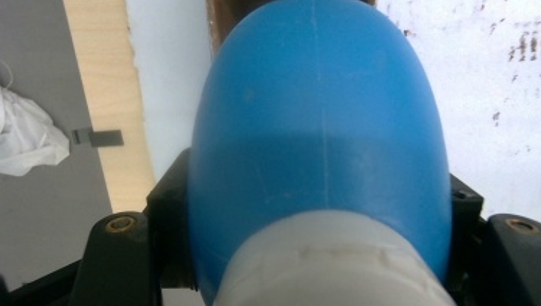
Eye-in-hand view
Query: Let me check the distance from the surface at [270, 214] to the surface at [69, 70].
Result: Roughly 121.8 centimetres
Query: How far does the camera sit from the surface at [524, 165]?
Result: Roughly 37.7 centimetres
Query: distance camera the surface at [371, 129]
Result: Roughly 6.9 centimetres
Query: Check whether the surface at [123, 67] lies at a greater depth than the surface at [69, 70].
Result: No
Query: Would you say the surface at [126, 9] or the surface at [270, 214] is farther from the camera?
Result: The surface at [126, 9]
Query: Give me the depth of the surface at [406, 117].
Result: Roughly 7.2 centimetres
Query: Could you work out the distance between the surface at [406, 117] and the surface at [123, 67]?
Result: Roughly 38.4 centimetres
